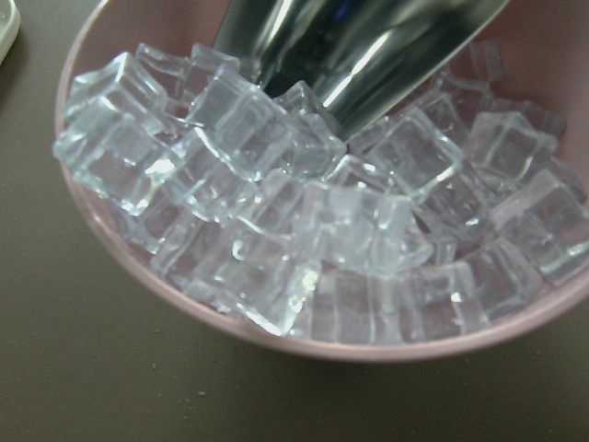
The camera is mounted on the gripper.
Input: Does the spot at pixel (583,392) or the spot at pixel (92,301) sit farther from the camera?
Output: the spot at pixel (92,301)
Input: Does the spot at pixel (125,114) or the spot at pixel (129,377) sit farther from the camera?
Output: the spot at pixel (129,377)
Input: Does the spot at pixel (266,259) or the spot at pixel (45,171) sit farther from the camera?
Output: the spot at pixel (45,171)
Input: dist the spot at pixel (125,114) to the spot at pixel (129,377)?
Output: roughly 130 millimeters
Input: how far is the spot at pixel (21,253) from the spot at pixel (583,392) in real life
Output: roughly 295 millimeters
